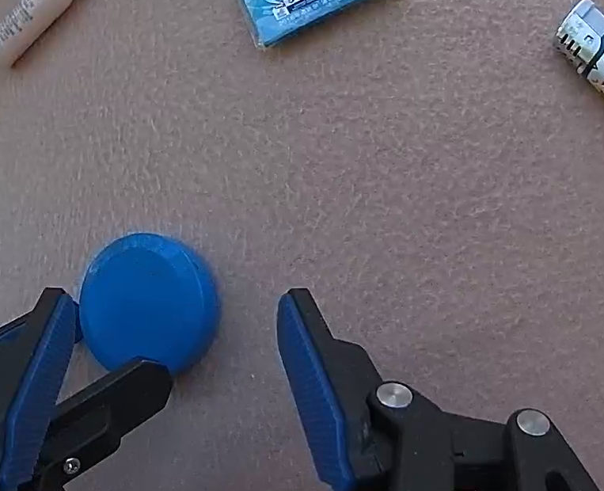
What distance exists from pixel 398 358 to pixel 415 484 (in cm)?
7.3

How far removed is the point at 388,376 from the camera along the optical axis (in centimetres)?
14.0

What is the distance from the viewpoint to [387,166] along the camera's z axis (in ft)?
0.487

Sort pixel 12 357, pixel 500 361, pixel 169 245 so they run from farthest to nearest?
1. pixel 169 245
2. pixel 500 361
3. pixel 12 357

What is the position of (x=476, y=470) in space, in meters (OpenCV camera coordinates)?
(0.034, 0.041, 0.079)

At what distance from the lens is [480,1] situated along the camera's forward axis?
0.475 feet

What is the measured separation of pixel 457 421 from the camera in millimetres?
88

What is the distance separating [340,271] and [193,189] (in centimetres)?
5.9

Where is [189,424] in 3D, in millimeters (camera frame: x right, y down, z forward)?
(-34, 61, 154)

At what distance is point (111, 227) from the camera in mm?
173

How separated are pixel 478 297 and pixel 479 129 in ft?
0.162

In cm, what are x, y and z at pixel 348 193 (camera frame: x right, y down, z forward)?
(1.5, -1.6, 15.1)

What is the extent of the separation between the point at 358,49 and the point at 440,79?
0.098 feet

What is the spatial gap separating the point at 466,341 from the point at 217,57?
13.0 centimetres

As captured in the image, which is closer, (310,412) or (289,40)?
(310,412)

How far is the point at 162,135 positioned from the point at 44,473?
124 mm

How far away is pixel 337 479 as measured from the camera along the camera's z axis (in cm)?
7.6

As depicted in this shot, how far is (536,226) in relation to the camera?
0.438 feet

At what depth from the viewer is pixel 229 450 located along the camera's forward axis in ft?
0.488

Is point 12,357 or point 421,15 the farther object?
point 421,15

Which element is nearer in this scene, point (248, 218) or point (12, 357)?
point (12, 357)

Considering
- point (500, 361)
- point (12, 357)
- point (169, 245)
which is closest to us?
point (12, 357)

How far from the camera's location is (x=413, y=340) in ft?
0.457
